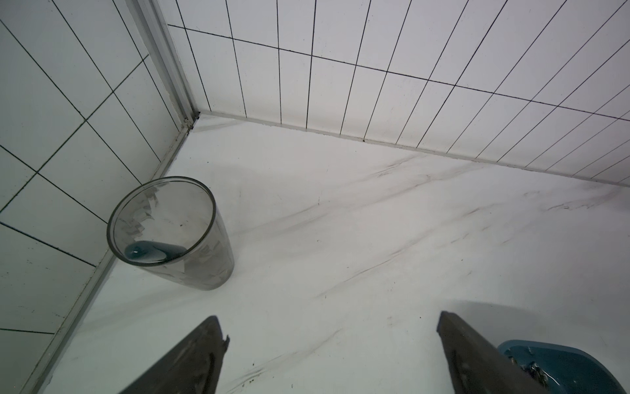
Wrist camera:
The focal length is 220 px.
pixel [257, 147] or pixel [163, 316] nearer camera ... Pixel [163, 316]
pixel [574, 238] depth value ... 42.9 cm
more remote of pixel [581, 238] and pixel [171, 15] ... Pixel [581, 238]
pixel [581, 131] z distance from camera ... 44.3 cm
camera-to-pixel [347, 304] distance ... 30.5 cm
